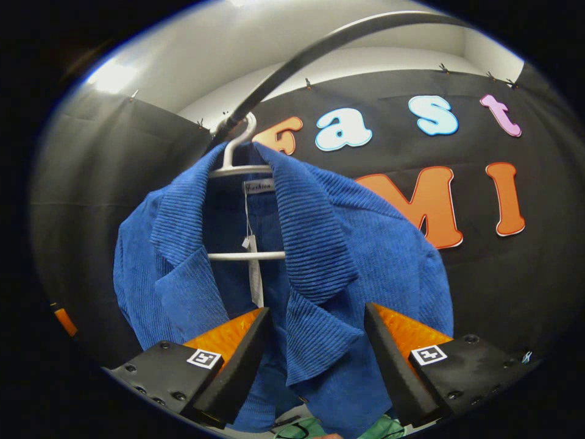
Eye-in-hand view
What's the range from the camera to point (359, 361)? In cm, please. 12.9
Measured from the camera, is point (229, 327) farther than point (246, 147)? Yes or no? No
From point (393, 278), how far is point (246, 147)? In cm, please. 23.0
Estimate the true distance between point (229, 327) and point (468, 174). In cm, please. 83.8
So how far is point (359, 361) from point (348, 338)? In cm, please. 4.4
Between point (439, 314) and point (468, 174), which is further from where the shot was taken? point (468, 174)
